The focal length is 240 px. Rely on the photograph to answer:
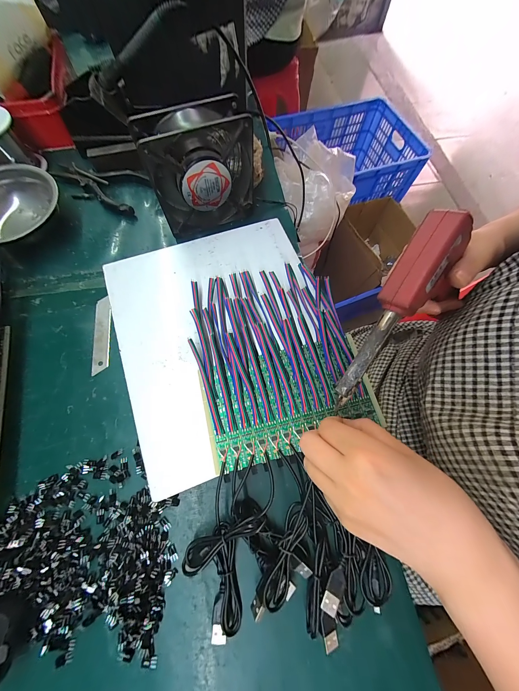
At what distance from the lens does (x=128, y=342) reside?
24.5 centimetres

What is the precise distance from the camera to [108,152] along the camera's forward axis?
1.106 ft

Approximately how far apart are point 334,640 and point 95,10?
679 mm

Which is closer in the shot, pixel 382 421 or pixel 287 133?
pixel 382 421

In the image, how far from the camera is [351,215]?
1.043 m

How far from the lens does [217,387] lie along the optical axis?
0.234 metres

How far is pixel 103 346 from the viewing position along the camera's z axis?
0.916ft

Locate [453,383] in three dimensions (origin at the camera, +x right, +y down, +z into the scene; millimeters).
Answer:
(159, 31, 194)

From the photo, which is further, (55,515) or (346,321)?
(346,321)

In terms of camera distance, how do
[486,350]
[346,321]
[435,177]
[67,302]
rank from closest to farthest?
[486,350], [67,302], [346,321], [435,177]

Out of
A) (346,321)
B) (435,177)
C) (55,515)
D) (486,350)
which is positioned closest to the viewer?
(486,350)

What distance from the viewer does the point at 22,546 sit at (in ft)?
0.690

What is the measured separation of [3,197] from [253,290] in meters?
0.362

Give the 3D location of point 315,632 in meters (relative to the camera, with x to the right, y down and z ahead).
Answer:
(0.045, 0.232, 0.191)

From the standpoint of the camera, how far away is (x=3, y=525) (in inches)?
8.48

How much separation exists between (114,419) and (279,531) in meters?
0.202

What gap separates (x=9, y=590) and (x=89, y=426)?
133mm

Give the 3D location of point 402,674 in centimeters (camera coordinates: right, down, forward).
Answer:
(11.8, 27.2, 19.5)

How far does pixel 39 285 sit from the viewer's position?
0.980ft

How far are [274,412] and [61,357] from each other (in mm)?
251

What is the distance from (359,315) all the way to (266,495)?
0.960 m

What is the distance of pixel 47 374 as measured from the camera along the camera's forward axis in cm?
26.4

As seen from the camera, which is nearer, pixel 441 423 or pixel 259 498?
pixel 441 423
